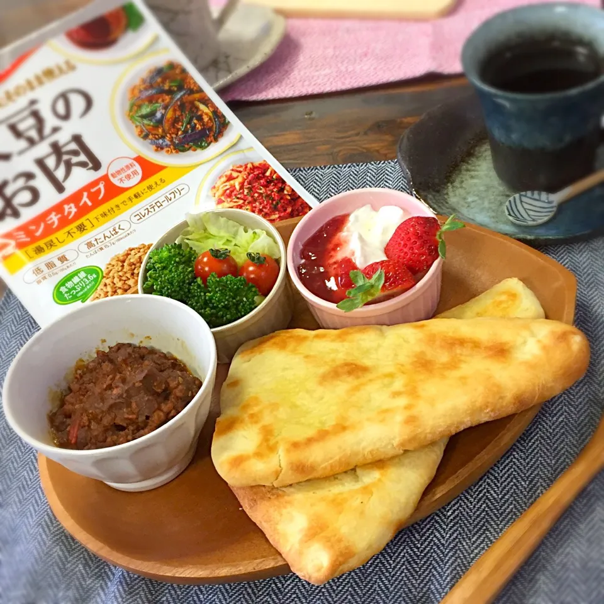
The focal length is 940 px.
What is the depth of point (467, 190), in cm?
53.7
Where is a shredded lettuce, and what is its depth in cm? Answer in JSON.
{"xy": [225, 237], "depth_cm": 51.7}
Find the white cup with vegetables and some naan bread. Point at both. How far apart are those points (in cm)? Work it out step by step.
White cup with vegetables: at (223, 275), depth ≈ 49.3 cm
Naan bread: at (380, 391), depth ≈ 42.1 cm
Offset in the image plane ≈ 9.4 cm
Depth offset = 49.3 − 42.1 = 7.2 cm
Straight-line distance = √(offset in the image plane² + depth offset²) = √(9.4² + 7.2²) = 11.8 cm
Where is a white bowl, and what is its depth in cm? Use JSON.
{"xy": [259, 315], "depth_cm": 48.0}
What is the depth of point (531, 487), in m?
0.43
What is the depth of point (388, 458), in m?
0.41
